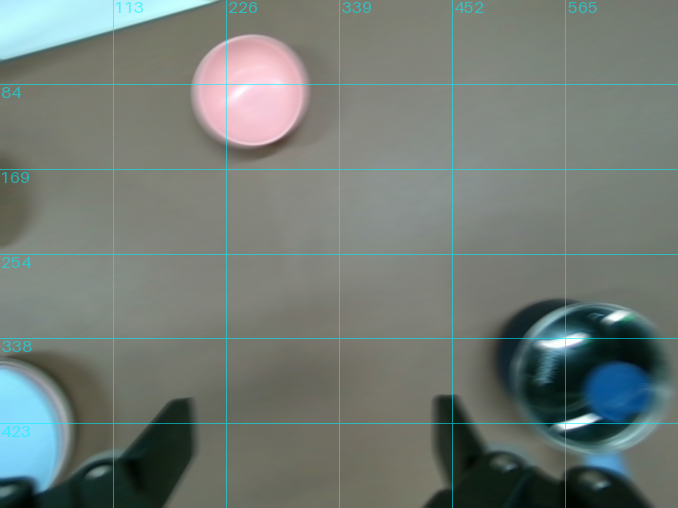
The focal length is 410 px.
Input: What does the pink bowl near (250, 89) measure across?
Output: Approx. 0.142 m
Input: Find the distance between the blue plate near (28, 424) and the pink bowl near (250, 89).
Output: Approx. 0.528 m
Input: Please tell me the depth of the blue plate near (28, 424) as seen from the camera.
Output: Approx. 0.529 m
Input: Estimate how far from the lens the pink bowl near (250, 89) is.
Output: Approx. 0.545 m
